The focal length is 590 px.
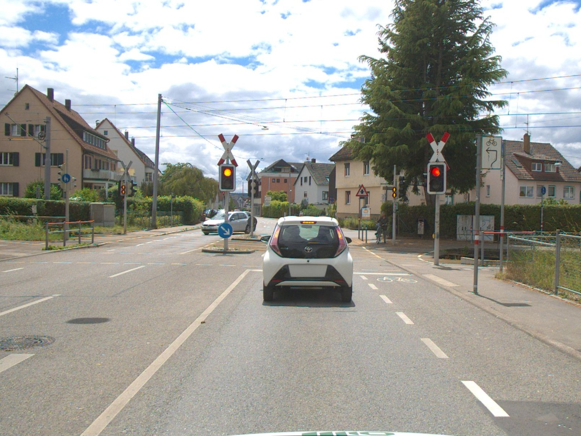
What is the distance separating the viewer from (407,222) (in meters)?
38.9

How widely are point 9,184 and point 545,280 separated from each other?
5800 cm

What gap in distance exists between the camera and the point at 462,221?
105ft

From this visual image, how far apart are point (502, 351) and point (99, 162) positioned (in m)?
65.8

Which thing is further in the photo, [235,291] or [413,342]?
[235,291]

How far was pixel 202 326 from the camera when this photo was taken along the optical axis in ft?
26.3

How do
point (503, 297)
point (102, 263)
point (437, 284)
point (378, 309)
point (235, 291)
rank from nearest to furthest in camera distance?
1. point (378, 309)
2. point (503, 297)
3. point (235, 291)
4. point (437, 284)
5. point (102, 263)

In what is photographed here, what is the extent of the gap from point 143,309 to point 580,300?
7614 mm

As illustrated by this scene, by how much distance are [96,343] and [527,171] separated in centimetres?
6360

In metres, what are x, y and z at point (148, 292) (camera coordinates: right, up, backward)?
(-2.79, -1.39, -11.70)

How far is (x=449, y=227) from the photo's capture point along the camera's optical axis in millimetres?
32869

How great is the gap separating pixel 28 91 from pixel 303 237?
5688 centimetres

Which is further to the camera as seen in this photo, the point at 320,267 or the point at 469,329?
the point at 320,267

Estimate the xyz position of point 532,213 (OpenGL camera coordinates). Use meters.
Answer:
(12.95, 0.21, -30.79)

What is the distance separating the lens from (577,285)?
1155cm

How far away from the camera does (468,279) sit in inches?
555

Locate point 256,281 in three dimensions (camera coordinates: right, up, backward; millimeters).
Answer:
(-769, -1385, -13502)

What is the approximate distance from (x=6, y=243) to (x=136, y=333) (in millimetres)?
20142

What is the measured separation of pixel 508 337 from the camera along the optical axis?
24.5ft

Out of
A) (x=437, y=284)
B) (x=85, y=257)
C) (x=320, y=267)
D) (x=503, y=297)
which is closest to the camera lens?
(x=320, y=267)

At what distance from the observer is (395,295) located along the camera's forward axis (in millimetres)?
11317

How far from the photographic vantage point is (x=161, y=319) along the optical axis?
853 cm

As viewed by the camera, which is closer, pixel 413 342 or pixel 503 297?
pixel 413 342
